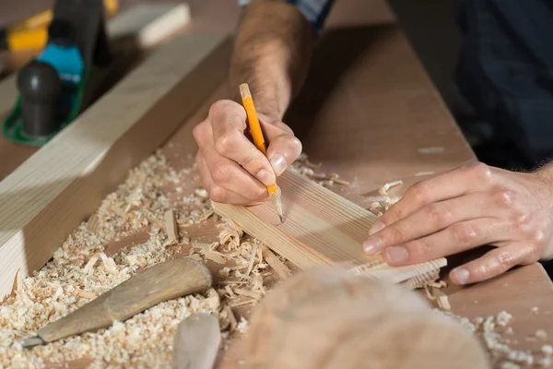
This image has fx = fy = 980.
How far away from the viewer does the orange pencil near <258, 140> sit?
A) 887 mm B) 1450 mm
A
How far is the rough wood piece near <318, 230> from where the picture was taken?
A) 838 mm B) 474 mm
A
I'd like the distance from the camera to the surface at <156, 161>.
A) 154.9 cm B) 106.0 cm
B
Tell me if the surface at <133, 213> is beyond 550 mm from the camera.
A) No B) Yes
B
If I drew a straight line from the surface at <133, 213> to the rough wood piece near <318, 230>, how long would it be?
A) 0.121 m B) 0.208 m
B
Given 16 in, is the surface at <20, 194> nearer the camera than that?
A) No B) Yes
A
